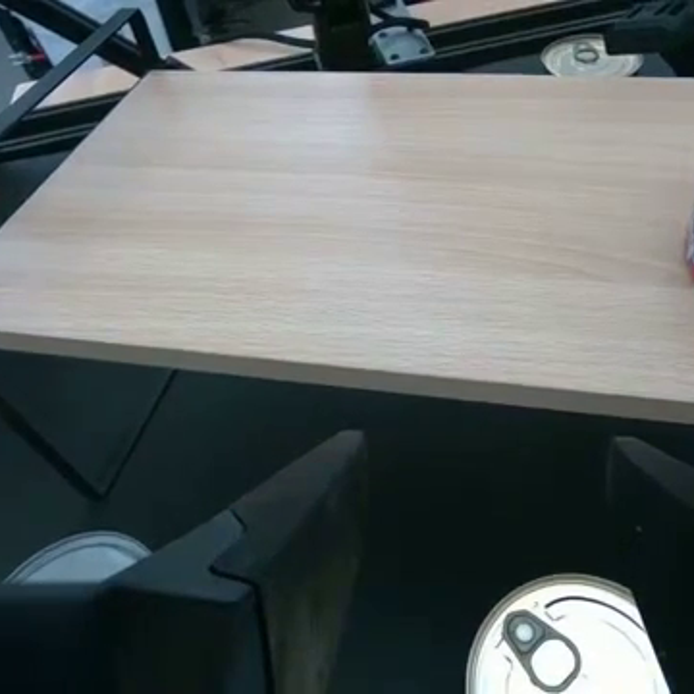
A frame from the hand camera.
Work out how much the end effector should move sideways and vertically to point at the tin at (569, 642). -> Needs 4.3cm right and 13.8cm down to point at the tin at (569, 642).
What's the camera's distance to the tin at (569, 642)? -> 24.4cm.
